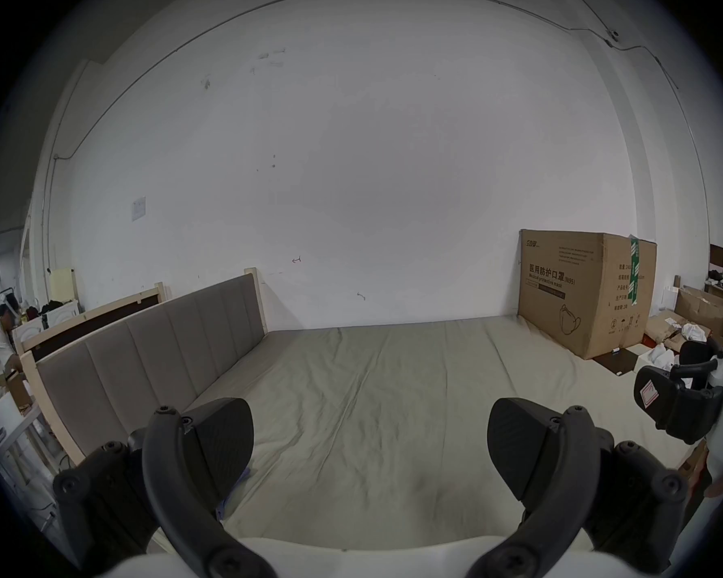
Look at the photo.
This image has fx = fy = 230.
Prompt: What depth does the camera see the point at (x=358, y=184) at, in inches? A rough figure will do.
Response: Around 43 inches.

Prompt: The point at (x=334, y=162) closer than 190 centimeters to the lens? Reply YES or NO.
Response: YES

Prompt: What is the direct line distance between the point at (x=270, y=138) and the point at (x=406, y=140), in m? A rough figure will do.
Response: roughly 0.75 meters

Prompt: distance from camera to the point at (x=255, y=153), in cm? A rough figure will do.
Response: It's about 109 centimeters away.

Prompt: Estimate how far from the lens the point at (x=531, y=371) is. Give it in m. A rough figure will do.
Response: It's roughly 0.62 meters from the lens.

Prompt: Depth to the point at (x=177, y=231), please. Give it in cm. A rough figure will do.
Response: 121 centimeters, roughly.

